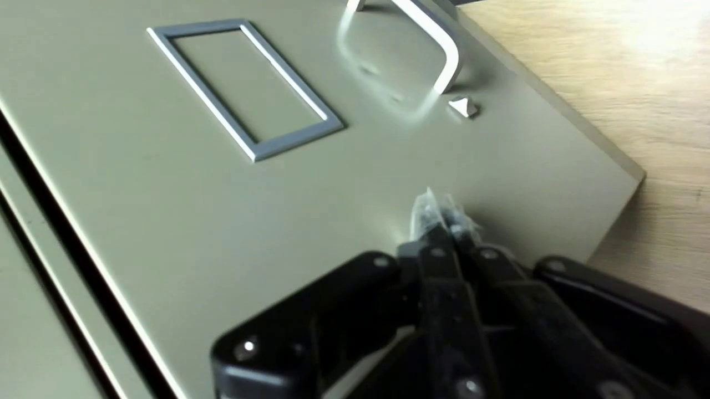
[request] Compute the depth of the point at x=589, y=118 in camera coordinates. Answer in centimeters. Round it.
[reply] 41 cm
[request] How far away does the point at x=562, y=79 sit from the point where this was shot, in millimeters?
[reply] 416 mm
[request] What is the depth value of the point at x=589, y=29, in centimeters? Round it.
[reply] 39 cm
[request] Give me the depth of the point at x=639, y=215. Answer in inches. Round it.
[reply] 17 in
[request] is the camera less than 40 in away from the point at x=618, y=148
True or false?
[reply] true
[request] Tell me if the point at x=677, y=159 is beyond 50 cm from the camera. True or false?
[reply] false
